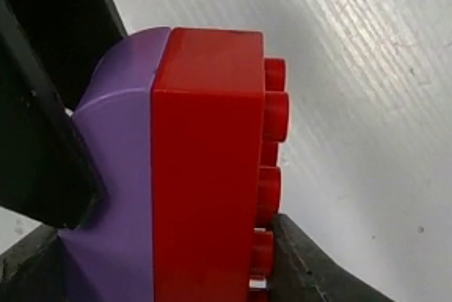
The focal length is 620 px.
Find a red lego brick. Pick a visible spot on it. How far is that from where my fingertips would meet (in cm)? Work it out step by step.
Where the fingertips would meet: pixel (171, 226), depth: about 14.9 cm
Red lego brick: pixel (220, 101), depth: about 10.2 cm
Ahead = object depth - fingertip depth = 10.2 - 14.9 = -4.7 cm
Right of the fingertips: about 1.0 cm
Down from the fingertips: about -2.6 cm
Total distance = sqrt(ahead^2 + right^2 + down^2) = sqrt((-4.7)^2 + 1.0^2 + (-2.6)^2) = 5.5 cm
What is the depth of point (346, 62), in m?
0.314
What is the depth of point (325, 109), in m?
0.316
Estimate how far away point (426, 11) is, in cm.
30.4
